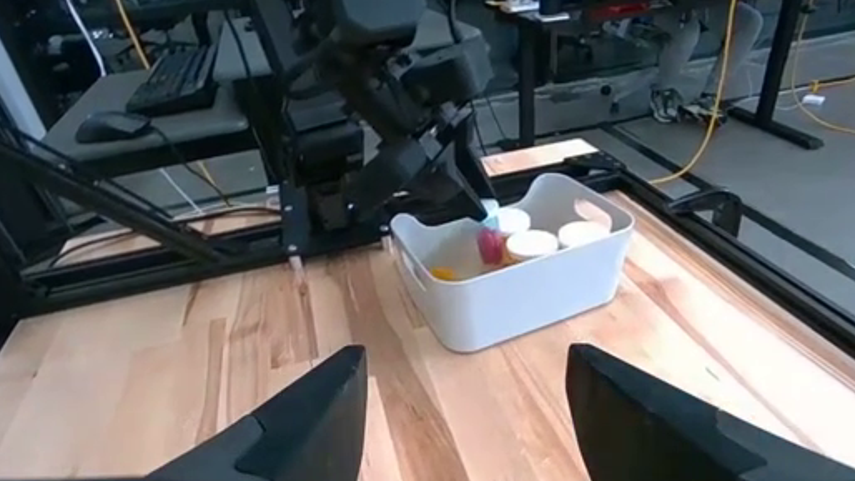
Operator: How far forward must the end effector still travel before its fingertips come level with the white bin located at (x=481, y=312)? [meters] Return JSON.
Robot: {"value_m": 0.302}
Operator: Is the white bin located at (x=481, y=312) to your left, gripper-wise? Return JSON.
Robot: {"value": false}
